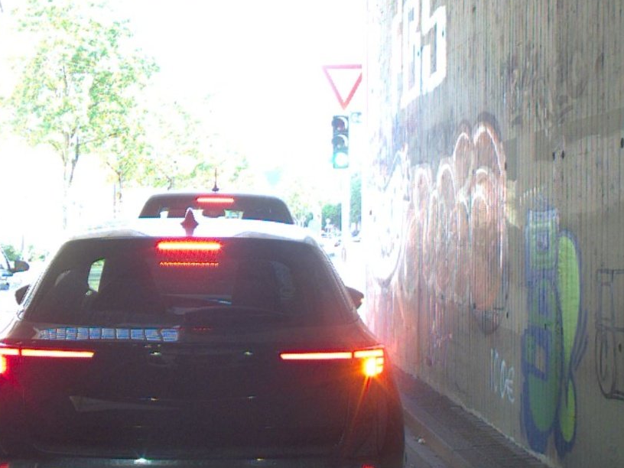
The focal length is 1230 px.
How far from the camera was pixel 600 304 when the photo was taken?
22.5ft

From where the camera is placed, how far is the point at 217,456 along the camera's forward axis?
4.47 m

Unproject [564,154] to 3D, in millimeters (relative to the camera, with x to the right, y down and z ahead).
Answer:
(1518, -460, 7517)

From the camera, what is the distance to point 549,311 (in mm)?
7782

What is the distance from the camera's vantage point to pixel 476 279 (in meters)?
9.83

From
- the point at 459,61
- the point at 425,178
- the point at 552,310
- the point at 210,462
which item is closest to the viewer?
the point at 210,462

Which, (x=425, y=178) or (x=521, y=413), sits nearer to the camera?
(x=521, y=413)

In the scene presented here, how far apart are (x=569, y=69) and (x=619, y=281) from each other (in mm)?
1374

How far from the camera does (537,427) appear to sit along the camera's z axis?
8098 mm

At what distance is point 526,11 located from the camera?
8359 millimetres

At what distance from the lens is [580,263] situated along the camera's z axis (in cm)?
720

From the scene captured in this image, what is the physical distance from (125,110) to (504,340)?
158ft

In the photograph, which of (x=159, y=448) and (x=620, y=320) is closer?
(x=159, y=448)

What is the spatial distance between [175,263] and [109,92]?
172 feet

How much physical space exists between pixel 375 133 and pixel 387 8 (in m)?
1.52

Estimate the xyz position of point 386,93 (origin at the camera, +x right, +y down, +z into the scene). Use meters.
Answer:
(0.87, -1.56, 14.48)

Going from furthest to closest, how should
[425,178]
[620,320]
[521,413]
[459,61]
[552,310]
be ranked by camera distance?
[425,178], [459,61], [521,413], [552,310], [620,320]

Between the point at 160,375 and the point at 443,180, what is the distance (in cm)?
686

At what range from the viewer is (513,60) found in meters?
8.73

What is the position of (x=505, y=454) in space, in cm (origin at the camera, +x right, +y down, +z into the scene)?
(123, 135, 801)

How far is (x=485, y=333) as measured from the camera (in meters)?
9.59

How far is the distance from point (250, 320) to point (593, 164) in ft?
9.94

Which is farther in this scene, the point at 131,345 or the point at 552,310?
the point at 552,310
